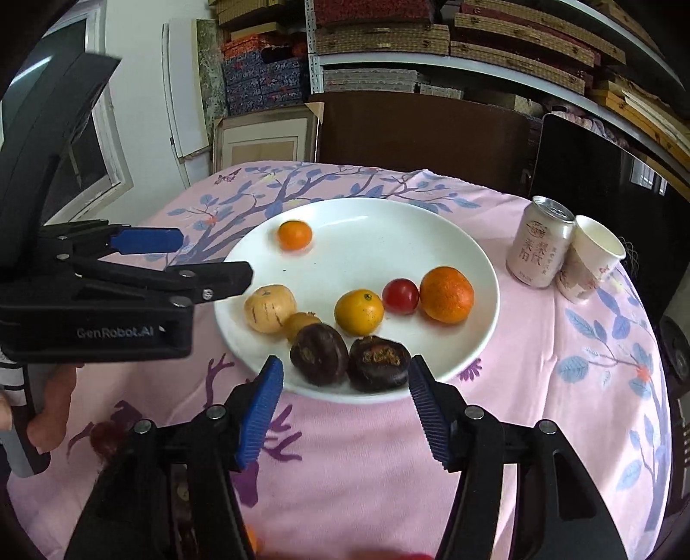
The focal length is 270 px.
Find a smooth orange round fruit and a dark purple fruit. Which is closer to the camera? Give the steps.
Smooth orange round fruit: at (446, 294), depth ≈ 18.5 cm
Dark purple fruit: at (319, 350), depth ≈ 16.1 cm
Depths: 16.1 < 18.5
Closer: dark purple fruit
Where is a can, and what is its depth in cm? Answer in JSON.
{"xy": [544, 232], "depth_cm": 20.4}
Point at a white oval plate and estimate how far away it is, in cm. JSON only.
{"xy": [367, 241], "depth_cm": 29.9}
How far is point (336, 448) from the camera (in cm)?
15.4
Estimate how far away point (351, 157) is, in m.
1.013
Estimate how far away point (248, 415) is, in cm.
7.8
